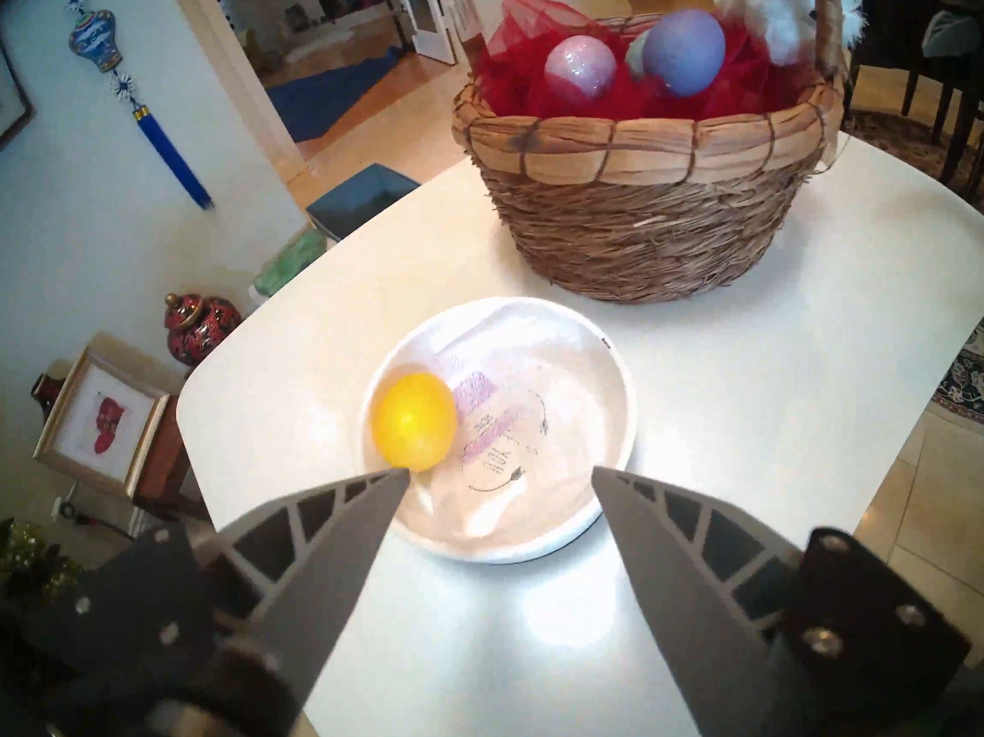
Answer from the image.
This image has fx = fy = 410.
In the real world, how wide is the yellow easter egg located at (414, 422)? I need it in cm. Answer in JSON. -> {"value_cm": 4.8}
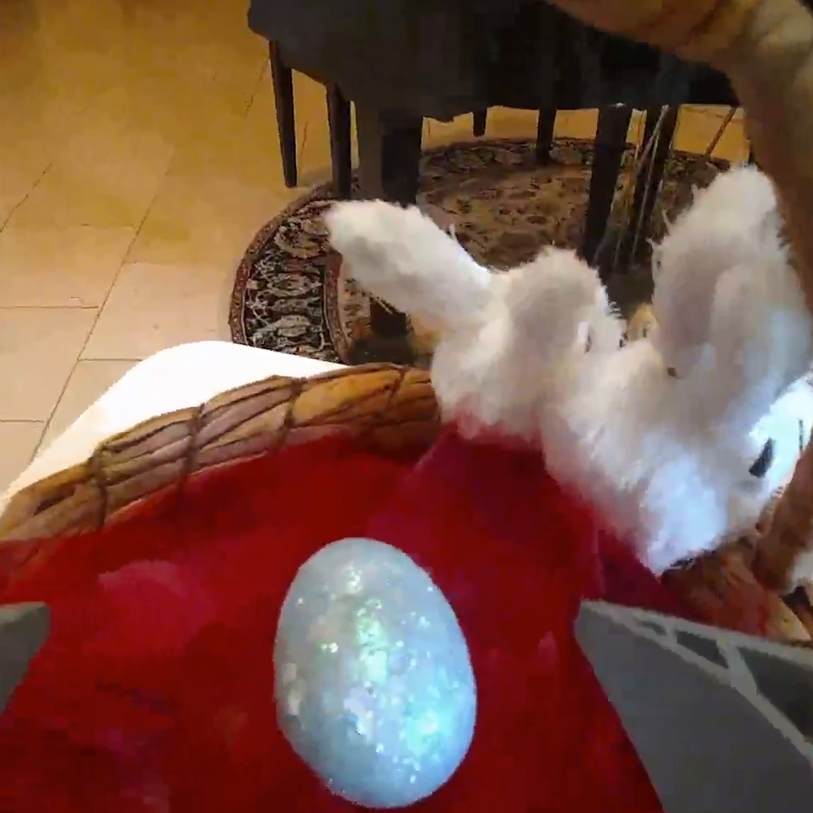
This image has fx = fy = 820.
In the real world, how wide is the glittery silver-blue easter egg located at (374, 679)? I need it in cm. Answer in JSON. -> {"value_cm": 4.0}
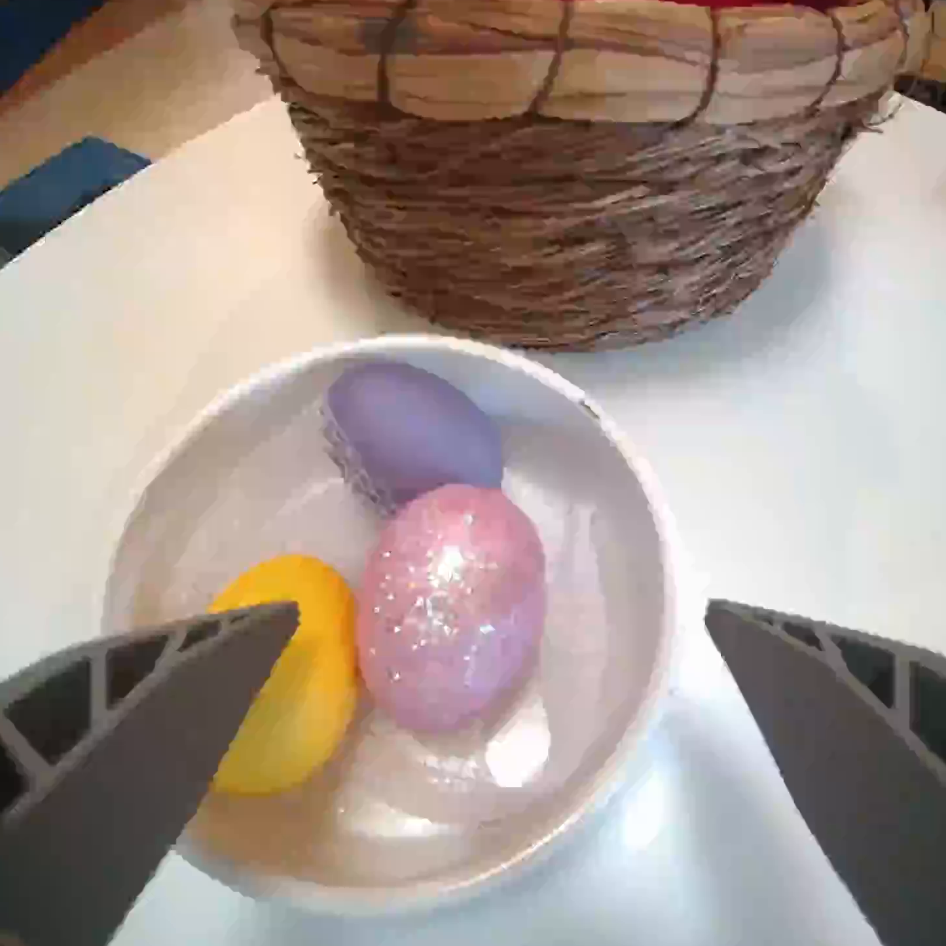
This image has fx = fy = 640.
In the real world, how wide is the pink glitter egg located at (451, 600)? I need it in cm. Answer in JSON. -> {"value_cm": 4.1}
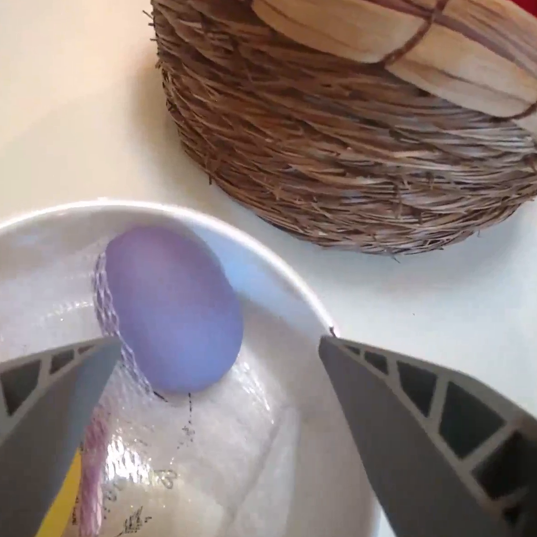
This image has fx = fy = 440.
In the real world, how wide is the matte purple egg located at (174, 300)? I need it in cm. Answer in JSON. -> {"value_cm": 3.6}
